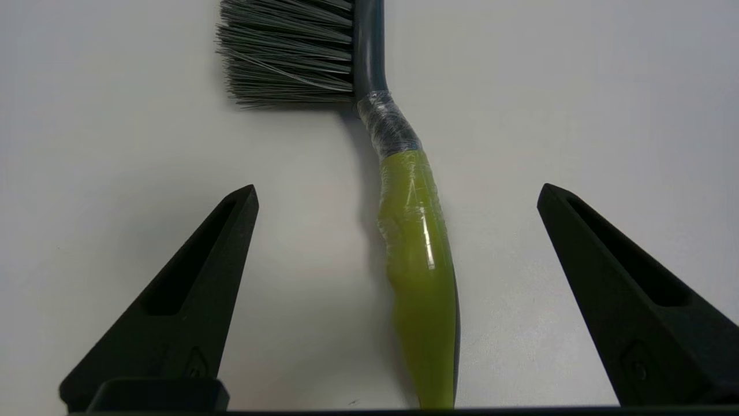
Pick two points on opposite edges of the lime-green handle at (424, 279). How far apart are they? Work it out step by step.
Physical size ≈ 2.6 cm
Opposite edges: (391, 284), (453, 275)
Size in pixels = √((453 − 391)² + (284 − 275)²) = 63 px
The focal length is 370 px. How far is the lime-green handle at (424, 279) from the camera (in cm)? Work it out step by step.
Distance = focal length × physical size / size in pixels = 370 × 2.6 / 63 = 15.3 cm
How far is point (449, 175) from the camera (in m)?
0.188
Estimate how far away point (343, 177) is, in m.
0.189
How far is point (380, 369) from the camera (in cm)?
16.7
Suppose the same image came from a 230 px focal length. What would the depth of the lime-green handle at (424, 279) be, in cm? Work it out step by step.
Distance = focal length × physical size / size in pixels = 230 × 2.6 / 63 = 9.5 cm
